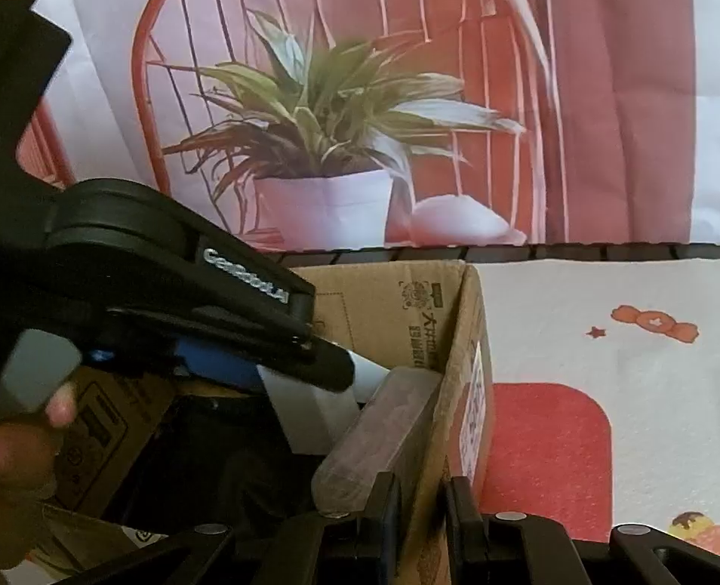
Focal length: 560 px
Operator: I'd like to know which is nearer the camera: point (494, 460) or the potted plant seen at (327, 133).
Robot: Closer: point (494, 460)
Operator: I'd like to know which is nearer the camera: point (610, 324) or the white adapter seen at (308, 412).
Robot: Closer: the white adapter seen at (308, 412)
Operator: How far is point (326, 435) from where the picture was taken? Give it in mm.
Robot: I'd estimate 258 mm.
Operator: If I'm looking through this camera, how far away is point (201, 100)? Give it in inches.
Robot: About 20.5 in from the camera.
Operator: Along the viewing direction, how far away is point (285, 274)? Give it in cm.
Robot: About 18.2 cm.
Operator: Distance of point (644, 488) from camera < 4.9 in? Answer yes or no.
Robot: No.
